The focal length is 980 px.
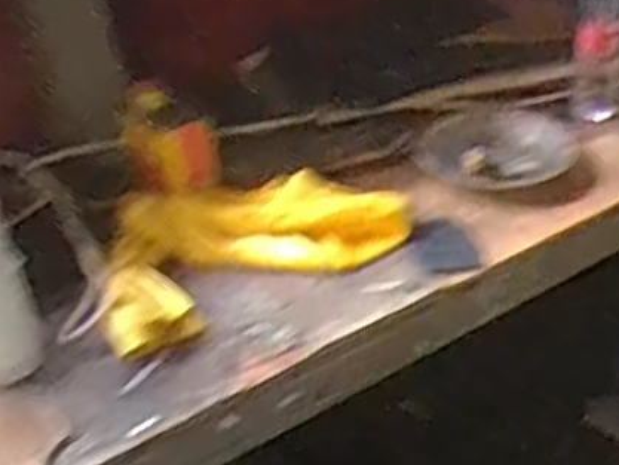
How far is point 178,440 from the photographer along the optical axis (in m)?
0.935

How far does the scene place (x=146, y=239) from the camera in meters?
1.128

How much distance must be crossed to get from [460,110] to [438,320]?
360mm

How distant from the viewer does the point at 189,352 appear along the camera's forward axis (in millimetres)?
1012

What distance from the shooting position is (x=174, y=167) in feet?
3.992

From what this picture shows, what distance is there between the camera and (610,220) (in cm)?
116.5

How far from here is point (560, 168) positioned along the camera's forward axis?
3.989 feet

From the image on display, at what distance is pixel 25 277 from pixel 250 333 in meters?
0.207

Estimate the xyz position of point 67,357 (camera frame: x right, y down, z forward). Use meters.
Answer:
(-0.222, 0.120, 0.990)

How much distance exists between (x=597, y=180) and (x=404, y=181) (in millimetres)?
238

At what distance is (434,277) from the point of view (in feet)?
3.489

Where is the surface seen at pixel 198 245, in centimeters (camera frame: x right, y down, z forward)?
(-11.0, 1.6, 106.9)

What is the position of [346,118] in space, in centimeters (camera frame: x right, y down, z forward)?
(5.0, -14.2, 127.2)

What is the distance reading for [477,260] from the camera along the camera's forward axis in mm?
1086

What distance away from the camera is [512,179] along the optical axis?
1.198 meters
